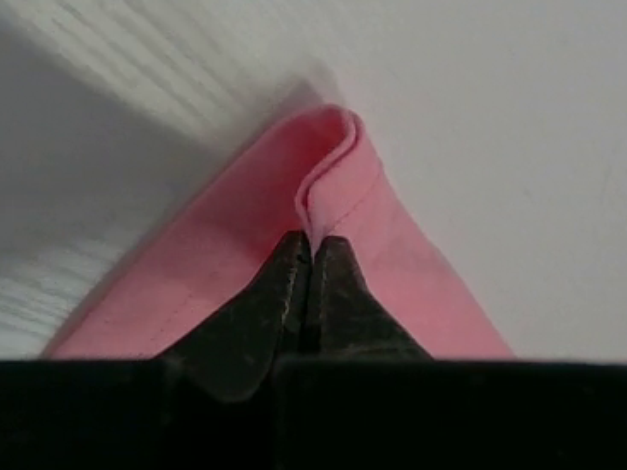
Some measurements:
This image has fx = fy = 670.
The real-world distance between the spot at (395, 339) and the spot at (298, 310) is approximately 1.9cm.
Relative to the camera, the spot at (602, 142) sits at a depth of 24.4cm.
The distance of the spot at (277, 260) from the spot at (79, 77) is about 4.9cm.
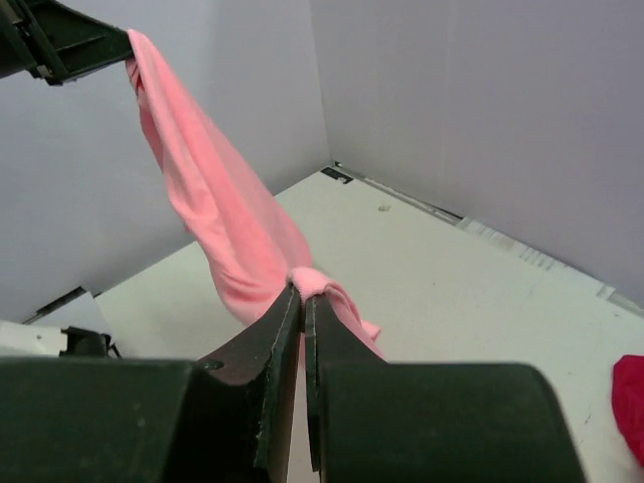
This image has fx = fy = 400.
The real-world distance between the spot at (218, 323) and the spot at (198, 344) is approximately 5.5cm.
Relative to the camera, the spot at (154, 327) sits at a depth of 78.0cm.
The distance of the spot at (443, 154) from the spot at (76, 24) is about 71.2cm.
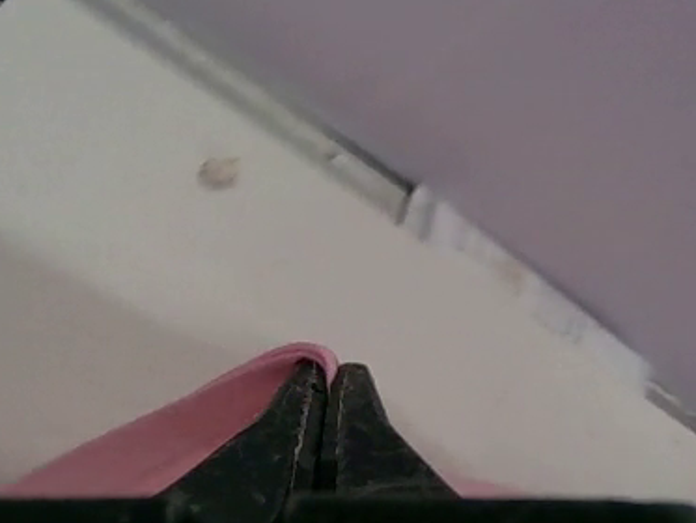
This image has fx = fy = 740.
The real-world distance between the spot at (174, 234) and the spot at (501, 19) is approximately 23.9cm.
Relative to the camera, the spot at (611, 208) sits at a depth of 56.7cm.
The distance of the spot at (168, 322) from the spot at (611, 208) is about 34.9cm.
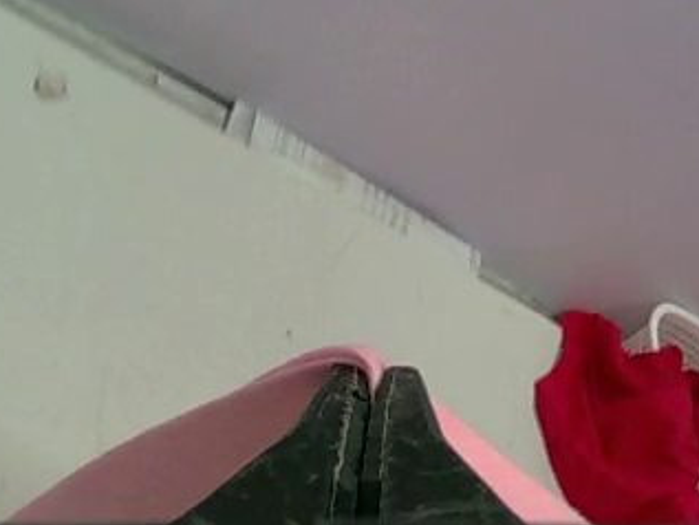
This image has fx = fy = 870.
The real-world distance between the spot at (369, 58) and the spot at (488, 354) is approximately 32.0cm.
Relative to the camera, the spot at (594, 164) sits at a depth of 84.7cm.
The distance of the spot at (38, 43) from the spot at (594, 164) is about 51.3cm.
